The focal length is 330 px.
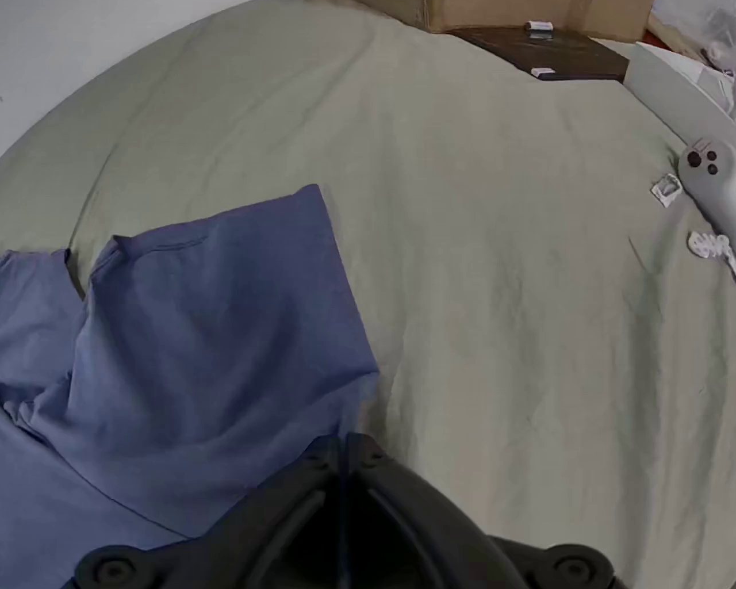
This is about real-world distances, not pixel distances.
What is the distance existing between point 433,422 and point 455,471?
0.02 metres

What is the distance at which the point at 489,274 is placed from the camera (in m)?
0.16

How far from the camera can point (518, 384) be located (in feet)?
0.43

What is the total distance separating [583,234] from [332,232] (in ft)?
0.48

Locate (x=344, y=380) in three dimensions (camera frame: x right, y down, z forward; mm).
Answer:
(-10, 37, 138)

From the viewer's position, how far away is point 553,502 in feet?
0.34

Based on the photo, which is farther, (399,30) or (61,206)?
(399,30)

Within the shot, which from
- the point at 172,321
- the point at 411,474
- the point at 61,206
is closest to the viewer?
the point at 411,474

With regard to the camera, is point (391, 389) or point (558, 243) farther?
point (558, 243)

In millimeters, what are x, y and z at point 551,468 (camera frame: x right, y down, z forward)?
(79, 72, 112)

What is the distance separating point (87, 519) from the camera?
0.10 m

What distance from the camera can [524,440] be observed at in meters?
0.12

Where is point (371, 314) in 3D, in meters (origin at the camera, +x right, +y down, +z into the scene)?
(0.002, 0.009, 0.152)

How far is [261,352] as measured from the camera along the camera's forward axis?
145mm

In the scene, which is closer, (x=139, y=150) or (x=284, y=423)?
(x=284, y=423)

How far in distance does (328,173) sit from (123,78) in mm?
586

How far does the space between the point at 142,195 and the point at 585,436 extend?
1.073ft

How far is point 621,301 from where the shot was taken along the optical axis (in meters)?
0.14

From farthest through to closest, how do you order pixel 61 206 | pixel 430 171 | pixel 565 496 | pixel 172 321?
pixel 61 206 > pixel 430 171 > pixel 172 321 > pixel 565 496

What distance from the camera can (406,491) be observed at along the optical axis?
0.238ft

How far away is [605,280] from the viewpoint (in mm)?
150

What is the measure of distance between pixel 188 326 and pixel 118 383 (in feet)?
0.17

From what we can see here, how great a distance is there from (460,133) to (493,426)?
0.19 meters
